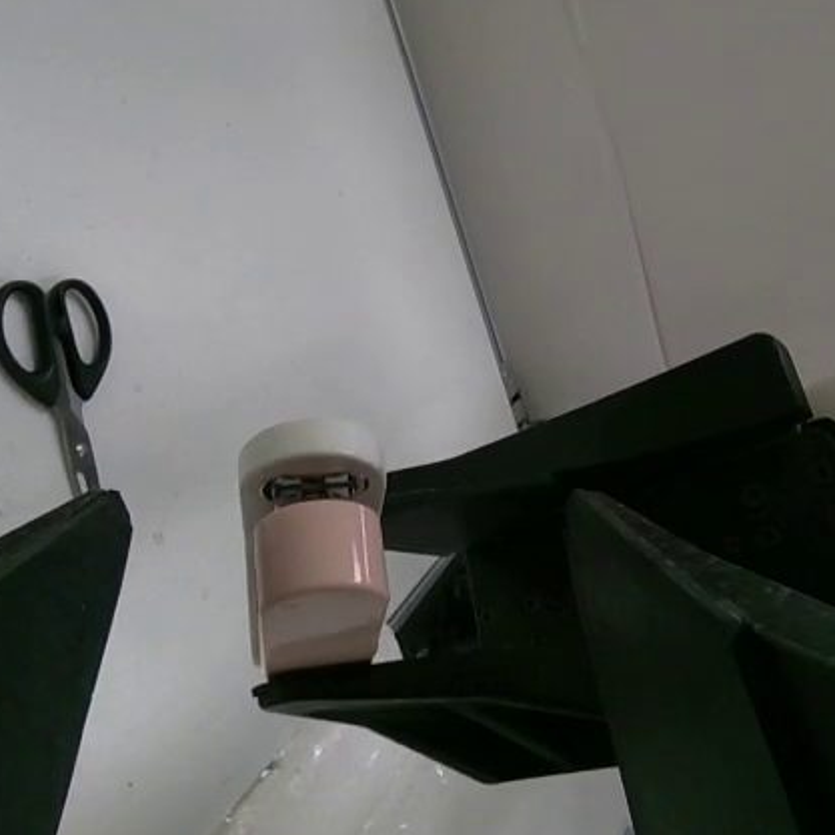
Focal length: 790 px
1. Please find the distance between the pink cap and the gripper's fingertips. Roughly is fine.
1 inch
